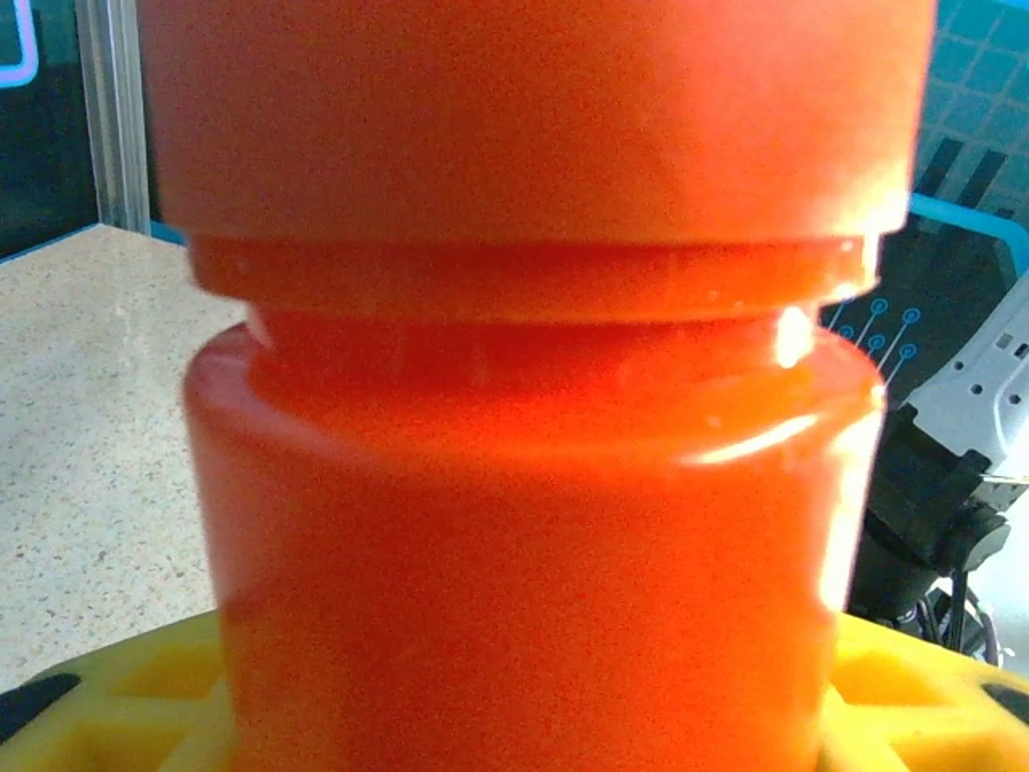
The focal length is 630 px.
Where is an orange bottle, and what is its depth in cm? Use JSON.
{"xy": [534, 433], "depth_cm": 4.4}
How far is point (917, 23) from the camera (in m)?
0.045
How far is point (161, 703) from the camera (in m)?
0.059
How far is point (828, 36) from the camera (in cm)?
4.2
